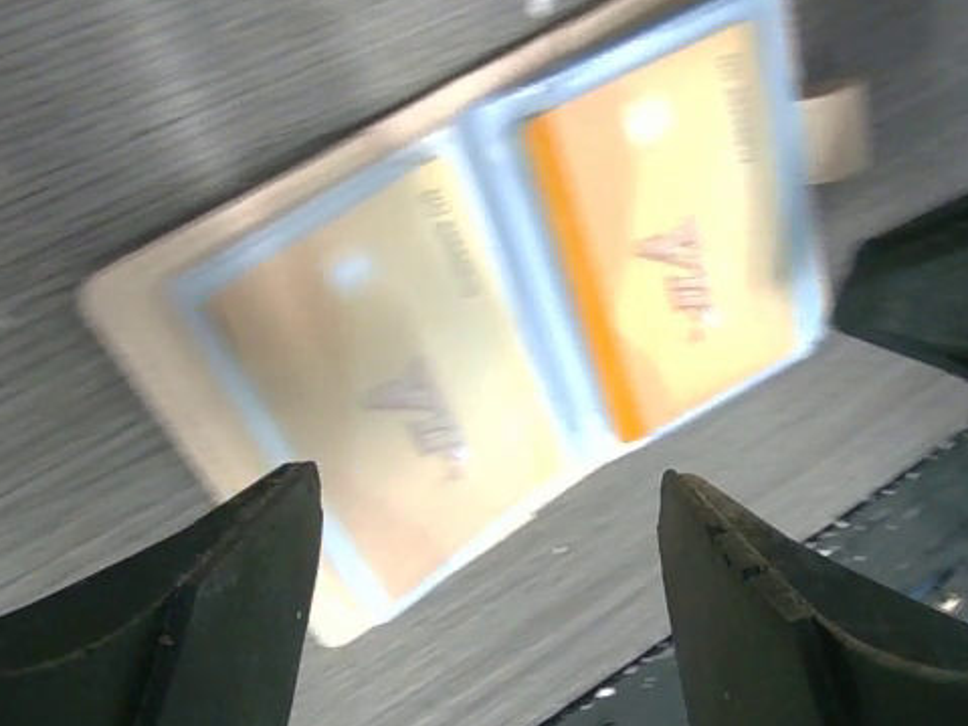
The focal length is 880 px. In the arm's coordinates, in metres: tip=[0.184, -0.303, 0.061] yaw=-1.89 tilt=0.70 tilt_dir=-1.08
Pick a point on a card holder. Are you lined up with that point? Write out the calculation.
Card holder: pixel (641, 148)
Going straight down, the gripper lands at: (384, 400)
Error right in the image: about 0.058 m
Error up in the image: about 0.049 m
Image right, in the arm's axes = (cos(yaw), sin(yaw)) = (cos(-1.89), sin(-1.89)) = (-0.314, -0.949)
Image up, in the arm's axes = (-sin(yaw), cos(yaw)) = (0.949, -0.314)
Move = error right * image right + error up * image up = 0.058 * (-0.314, -0.949) + 0.049 * (0.949, -0.314) = (0.028, -0.070) m
Target = tip + move = (0.184, -0.303) + (0.028, -0.070) = (0.212, -0.373) m
Length of the move = sqrt(0.028^2 + (-0.070)^2) = 0.075 m
Lined up (within 0.02 m)? 0.075 >= 0.02, so no
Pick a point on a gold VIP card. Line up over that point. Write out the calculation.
Gold VIP card: pixel (366, 330)
Going straight down, the gripper lands at: (384, 400)
Error right in the image: about -0.003 m
Error up in the image: about 0.016 m
Image right, in the arm's axes = (cos(yaw), sin(yaw)) = (cos(-1.89), sin(-1.89)) = (-0.314, -0.949)
Image up, in the arm's axes = (-sin(yaw), cos(yaw)) = (0.949, -0.314)
Move = error right * image right + error up * image up = -0.003 * (-0.314, -0.949) + 0.016 * (0.949, -0.314) = (0.016, -0.002) m
Target = tip + move = (0.184, -0.303) + (0.016, -0.002) = (0.200, -0.305) m
Length of the move = sqrt(0.016^2 + (-0.002)^2) = 0.016 m
Lined up already (within 0.02 m)? 0.016 < 0.02, so yes
